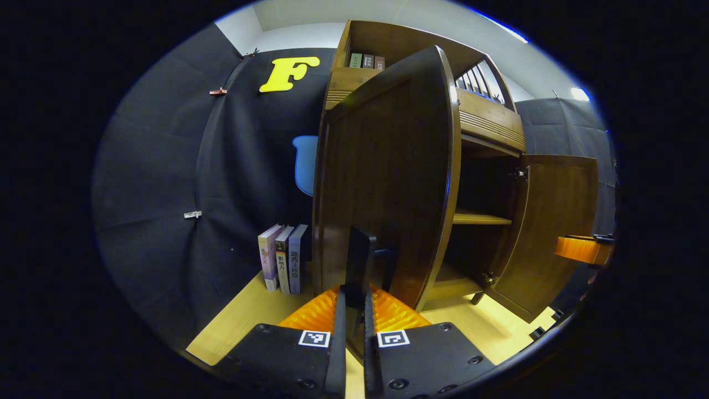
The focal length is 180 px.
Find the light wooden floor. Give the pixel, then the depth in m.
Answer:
(249, 316), 0.344 m

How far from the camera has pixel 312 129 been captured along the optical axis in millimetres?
717

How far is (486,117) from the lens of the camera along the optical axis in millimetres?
301

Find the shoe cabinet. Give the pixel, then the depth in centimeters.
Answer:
(487, 124), 30.2 centimeters

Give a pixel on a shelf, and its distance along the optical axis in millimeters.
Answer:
[481, 219], 372 millimeters

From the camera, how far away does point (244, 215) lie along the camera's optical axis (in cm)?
74.2

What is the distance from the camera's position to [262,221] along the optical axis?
2.506 ft

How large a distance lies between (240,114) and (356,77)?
0.67m

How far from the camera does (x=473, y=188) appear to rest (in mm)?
584

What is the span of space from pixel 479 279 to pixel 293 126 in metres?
1.03

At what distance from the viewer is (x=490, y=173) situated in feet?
1.56

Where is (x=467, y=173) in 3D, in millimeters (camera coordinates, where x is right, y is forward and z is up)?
(480, 621, 135)

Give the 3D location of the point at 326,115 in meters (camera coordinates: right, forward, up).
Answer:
(-0.053, 0.313, 0.196)

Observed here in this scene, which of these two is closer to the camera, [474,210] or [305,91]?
[474,210]

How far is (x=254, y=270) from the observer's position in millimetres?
792

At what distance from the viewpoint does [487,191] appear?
1.610ft

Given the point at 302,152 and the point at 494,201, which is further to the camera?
the point at 302,152

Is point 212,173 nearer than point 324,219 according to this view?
No

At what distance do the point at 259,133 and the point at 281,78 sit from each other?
0.37 meters

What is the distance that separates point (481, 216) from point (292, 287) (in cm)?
64.4
